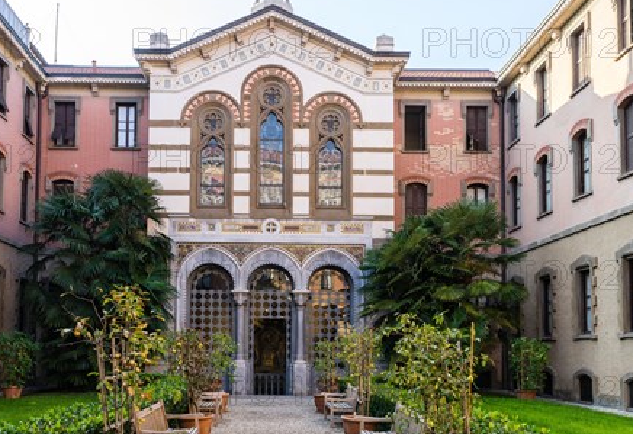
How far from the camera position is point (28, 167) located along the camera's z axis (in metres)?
27.0

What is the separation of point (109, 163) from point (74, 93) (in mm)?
2534

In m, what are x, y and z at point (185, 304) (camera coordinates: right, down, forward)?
(-3.81, 2.52, 25.91)

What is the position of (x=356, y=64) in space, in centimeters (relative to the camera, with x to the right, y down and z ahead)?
(121, -464, 2735)

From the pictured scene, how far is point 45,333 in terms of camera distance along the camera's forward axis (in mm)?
24619

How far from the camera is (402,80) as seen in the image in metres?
29.0

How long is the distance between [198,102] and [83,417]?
56.3 feet

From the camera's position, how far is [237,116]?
26963 mm

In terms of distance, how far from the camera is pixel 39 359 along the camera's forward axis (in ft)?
78.6

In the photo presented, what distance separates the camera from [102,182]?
24.3 metres

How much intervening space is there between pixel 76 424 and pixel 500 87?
2204cm

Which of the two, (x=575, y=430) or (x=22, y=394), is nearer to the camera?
(x=575, y=430)

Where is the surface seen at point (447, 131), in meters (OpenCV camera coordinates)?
(4.22, -2.76, 29.09)

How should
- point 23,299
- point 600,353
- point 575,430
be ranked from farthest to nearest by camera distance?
point 23,299 → point 600,353 → point 575,430

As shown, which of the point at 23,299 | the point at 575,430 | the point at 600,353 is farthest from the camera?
the point at 23,299

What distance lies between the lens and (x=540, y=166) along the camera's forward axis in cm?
2553

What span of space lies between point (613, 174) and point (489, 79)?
32.1 feet

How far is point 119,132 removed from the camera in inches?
1126

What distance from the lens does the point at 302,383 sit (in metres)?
25.9

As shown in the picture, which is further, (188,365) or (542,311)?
(542,311)

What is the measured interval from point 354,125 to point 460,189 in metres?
4.25

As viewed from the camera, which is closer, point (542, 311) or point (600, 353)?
point (600, 353)

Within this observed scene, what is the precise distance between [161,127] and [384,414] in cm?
1380
